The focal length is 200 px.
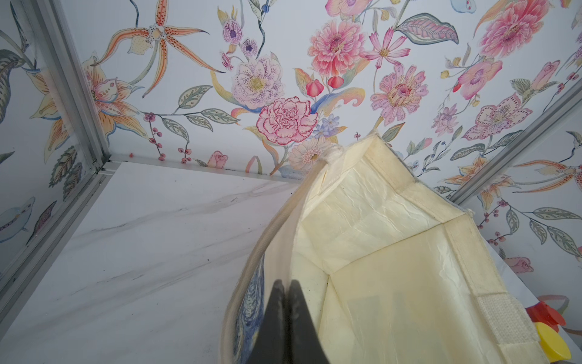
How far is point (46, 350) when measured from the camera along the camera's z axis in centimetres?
25.7

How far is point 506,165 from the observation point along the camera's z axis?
27.31 inches

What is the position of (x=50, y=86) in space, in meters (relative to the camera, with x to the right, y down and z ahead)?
(-0.429, -0.154, 0.367)

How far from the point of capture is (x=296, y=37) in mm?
410

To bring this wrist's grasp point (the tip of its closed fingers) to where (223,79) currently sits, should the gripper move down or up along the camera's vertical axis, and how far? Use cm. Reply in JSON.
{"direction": "up", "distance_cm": 24.7}

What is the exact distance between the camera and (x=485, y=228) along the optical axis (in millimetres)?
733

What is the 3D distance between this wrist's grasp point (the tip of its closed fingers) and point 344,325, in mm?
306

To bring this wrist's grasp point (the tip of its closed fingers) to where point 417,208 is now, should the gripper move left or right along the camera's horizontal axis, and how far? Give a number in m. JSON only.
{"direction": "right", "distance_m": 0.152}

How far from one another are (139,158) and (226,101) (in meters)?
0.272

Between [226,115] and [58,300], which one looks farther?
[226,115]

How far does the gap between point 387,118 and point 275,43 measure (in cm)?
35.4

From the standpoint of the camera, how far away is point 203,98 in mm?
459

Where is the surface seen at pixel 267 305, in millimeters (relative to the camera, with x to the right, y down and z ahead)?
(-8, 46, 78)

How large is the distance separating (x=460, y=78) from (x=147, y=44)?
0.718 meters

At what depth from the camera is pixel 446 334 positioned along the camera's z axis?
21.6 centimetres

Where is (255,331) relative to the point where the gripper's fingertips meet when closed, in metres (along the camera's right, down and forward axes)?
(-0.017, 0.027, 0.014)

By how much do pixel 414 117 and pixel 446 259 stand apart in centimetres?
46.6

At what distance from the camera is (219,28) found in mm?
382

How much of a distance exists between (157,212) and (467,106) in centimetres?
83.5

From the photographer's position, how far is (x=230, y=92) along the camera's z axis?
18.09 inches

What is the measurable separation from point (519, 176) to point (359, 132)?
567mm

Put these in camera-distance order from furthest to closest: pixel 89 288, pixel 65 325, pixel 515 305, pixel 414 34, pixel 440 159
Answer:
pixel 440 159 > pixel 414 34 > pixel 89 288 > pixel 65 325 > pixel 515 305

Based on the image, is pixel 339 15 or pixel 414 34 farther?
pixel 414 34

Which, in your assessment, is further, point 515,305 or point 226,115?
point 226,115

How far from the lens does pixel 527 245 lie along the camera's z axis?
628 millimetres

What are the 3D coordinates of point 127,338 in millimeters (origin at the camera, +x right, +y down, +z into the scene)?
(-225, 211, 284)

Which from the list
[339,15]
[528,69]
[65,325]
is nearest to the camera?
[65,325]
